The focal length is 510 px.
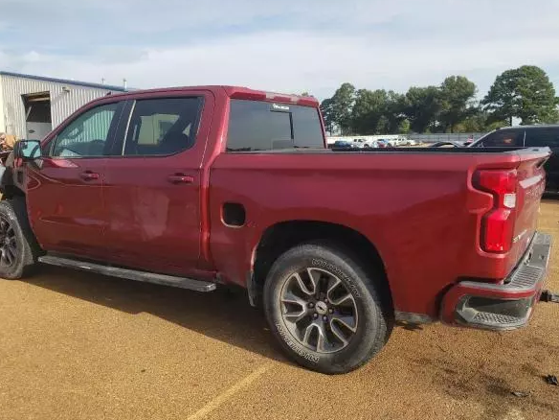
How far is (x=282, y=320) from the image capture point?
348cm

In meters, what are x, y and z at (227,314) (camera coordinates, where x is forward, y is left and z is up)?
(4.46, 0.46, -0.91)

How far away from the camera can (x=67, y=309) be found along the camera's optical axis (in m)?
4.56

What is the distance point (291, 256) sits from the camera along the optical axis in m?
3.38

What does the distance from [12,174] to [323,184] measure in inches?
148

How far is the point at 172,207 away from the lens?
3870mm

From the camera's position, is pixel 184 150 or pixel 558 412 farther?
pixel 184 150

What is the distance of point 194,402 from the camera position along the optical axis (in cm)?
301

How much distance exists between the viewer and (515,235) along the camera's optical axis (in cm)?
294

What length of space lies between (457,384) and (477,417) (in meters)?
0.39

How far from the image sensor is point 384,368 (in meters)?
3.42

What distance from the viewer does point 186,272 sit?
403cm

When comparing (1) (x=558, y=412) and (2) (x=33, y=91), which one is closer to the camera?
(1) (x=558, y=412)

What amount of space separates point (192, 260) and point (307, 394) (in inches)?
54.3

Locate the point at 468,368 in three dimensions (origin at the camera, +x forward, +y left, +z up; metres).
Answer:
(3.43, -1.27, -1.06)

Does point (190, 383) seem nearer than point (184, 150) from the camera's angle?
Yes

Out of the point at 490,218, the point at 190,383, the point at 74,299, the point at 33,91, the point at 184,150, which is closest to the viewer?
the point at 490,218

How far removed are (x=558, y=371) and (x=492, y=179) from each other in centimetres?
155

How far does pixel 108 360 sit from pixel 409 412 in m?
2.03

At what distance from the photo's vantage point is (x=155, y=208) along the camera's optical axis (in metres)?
3.97

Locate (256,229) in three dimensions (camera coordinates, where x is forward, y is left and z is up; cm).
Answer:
(351, 16, -13)

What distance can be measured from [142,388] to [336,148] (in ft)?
8.73

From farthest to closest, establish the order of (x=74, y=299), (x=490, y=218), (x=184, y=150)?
(x=74, y=299) → (x=184, y=150) → (x=490, y=218)
